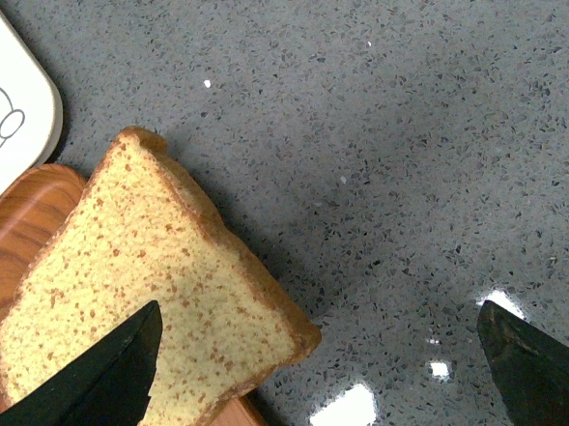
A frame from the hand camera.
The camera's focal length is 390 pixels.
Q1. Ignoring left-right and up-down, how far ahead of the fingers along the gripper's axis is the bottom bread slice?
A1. 5.4 centimetres

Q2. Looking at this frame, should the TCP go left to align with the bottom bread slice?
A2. Yes

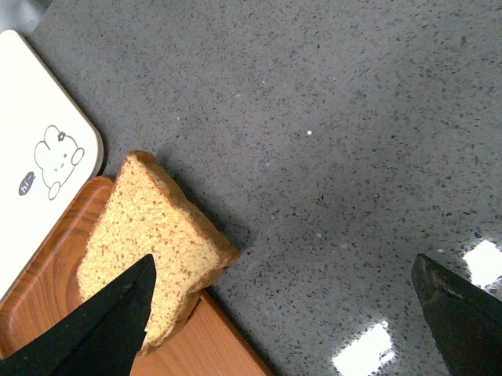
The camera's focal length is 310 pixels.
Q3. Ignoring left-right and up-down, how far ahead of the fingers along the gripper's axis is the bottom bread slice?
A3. 10.9 centimetres

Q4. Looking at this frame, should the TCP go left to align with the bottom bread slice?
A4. Yes

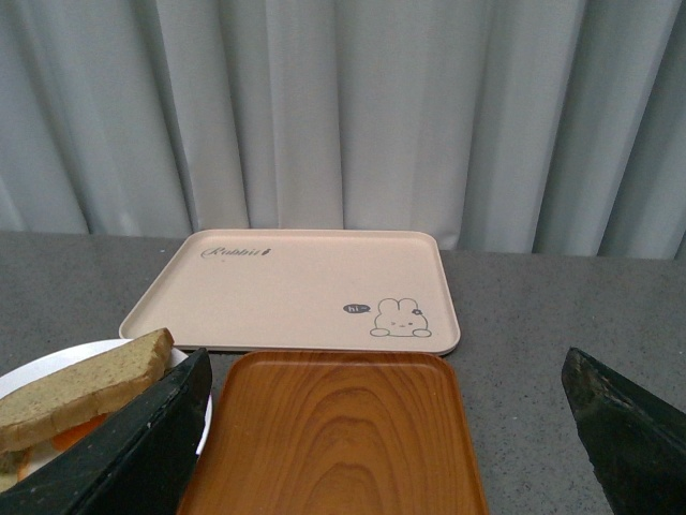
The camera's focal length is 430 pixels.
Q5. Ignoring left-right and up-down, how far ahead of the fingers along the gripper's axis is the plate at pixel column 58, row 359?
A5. 22.5 centimetres

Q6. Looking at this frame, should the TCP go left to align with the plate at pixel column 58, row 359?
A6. Yes

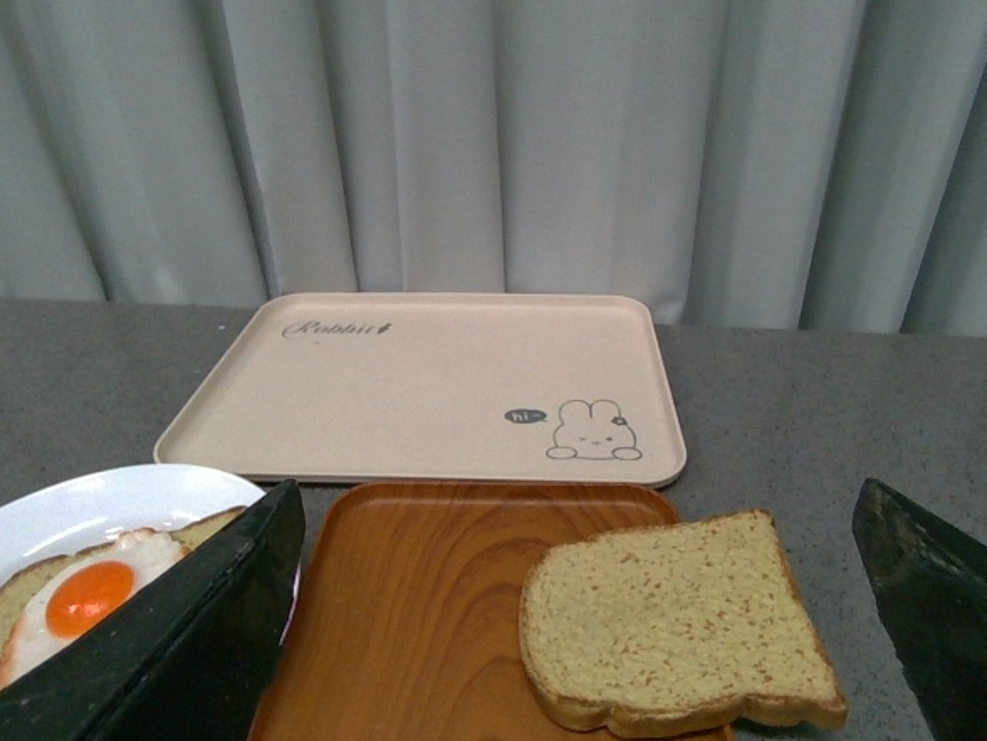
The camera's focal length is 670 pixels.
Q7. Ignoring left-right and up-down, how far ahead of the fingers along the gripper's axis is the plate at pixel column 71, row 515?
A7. 22.5 centimetres

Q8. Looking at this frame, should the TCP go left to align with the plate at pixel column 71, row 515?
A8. Yes

